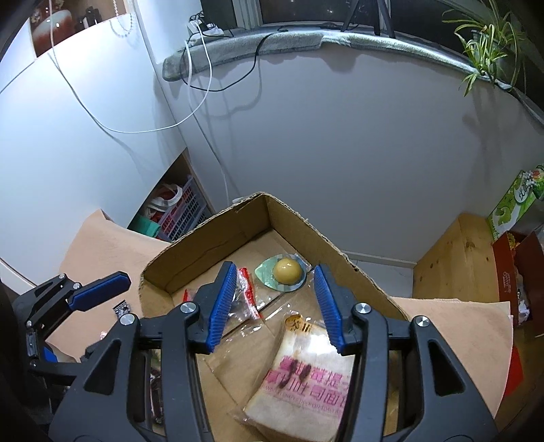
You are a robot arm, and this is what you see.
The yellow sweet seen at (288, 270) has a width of twenty-nine millimetres.
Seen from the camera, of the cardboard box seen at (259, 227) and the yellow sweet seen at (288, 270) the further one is the cardboard box.
